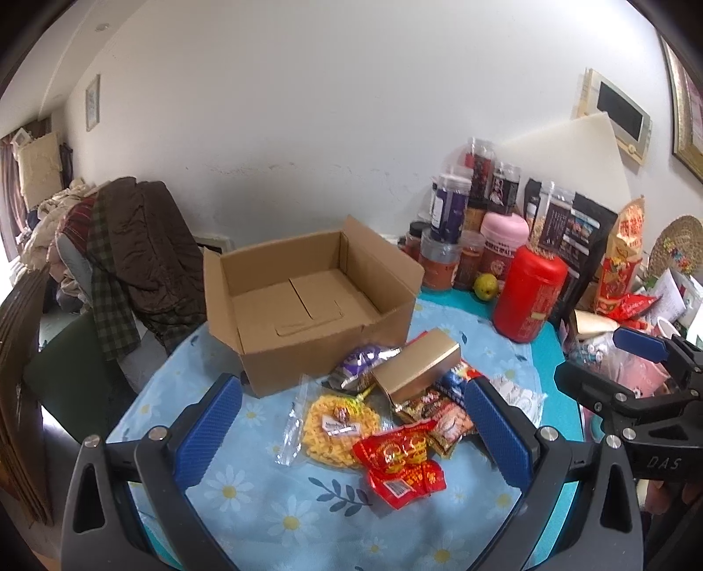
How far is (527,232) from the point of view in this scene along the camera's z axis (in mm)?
441

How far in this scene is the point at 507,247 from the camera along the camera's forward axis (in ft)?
1.500

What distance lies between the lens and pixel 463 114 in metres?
0.457

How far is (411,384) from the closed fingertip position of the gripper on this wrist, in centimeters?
17.2

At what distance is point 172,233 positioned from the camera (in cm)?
74.1

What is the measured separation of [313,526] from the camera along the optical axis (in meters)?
0.184

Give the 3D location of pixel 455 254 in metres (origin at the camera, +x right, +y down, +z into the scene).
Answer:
(0.189, -0.078, 0.455)

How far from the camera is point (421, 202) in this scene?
61.3cm

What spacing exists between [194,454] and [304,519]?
0.205 m

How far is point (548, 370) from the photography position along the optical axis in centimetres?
33.9

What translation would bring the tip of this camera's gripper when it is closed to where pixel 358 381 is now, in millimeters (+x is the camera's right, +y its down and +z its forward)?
(9, 59, 164)

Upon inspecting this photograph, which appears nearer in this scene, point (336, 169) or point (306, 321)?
point (306, 321)

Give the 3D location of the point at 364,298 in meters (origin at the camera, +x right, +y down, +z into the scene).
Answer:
(0.023, 0.001, 0.472)

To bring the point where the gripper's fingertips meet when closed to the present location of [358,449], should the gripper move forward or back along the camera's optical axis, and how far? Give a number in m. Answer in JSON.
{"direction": "forward", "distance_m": 0.097}

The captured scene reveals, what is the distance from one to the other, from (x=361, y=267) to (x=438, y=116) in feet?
1.300

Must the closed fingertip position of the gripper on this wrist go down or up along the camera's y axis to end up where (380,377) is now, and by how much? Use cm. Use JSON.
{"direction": "down", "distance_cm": 5.3}

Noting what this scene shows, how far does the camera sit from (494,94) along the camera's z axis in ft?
1.313

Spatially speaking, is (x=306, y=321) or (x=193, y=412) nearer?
(x=193, y=412)

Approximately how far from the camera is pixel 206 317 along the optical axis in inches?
32.16

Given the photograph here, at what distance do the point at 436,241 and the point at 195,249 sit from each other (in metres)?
0.799

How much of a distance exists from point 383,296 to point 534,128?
1.675 ft

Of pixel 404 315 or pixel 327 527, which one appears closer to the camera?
pixel 327 527

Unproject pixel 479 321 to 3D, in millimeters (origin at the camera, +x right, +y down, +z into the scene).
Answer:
(227, 43, 437)

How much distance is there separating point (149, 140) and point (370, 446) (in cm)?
135.3

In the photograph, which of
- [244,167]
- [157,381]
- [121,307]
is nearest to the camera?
[157,381]

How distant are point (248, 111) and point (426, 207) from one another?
0.588 metres

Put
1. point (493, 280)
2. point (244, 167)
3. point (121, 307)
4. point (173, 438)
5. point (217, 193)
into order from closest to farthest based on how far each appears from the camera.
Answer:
point (173, 438) → point (493, 280) → point (121, 307) → point (244, 167) → point (217, 193)
